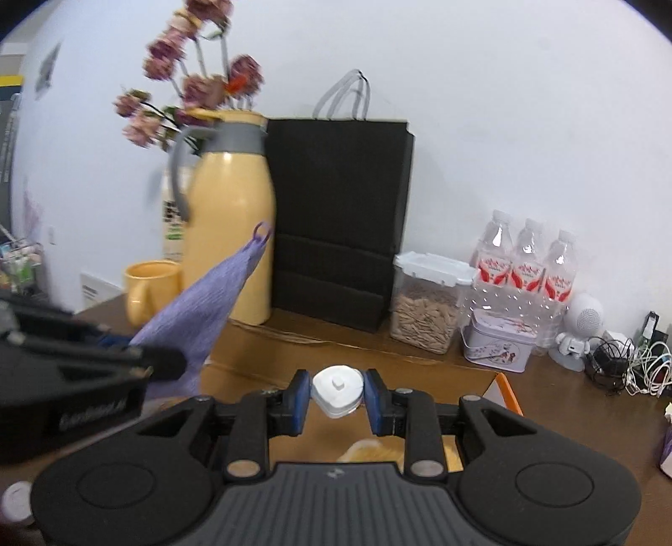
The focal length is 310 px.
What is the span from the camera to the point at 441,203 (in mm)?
513

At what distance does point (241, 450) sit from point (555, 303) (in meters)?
0.545

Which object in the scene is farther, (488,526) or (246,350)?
(246,350)

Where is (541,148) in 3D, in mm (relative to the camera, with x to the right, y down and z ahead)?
(360, -272, 415)

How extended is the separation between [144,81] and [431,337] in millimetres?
1035

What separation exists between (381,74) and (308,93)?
0.149 meters

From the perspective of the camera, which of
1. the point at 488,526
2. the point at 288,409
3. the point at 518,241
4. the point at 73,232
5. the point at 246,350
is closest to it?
the point at 488,526

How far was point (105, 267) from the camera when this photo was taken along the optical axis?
903 millimetres

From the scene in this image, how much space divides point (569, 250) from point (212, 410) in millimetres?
565

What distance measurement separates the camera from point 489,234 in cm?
48.5

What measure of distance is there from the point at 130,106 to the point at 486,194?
2.403ft

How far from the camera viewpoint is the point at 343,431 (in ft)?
0.932

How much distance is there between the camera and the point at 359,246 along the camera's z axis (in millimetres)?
470

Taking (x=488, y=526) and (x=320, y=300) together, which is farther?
(x=320, y=300)

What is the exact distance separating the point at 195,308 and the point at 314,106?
0.530 m

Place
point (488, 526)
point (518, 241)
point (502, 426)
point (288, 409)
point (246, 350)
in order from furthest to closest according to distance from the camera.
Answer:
point (518, 241)
point (246, 350)
point (288, 409)
point (502, 426)
point (488, 526)

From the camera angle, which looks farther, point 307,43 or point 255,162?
point 307,43

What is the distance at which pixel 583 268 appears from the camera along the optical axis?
0.448 metres

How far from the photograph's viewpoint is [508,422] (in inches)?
2.88

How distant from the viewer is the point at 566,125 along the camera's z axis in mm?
379

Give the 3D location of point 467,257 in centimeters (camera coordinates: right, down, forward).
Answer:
(23.5, -8.2, 52.7)

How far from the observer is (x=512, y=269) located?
1.513 feet

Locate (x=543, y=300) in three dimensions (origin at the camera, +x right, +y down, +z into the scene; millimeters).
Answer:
(352, -4, 449)
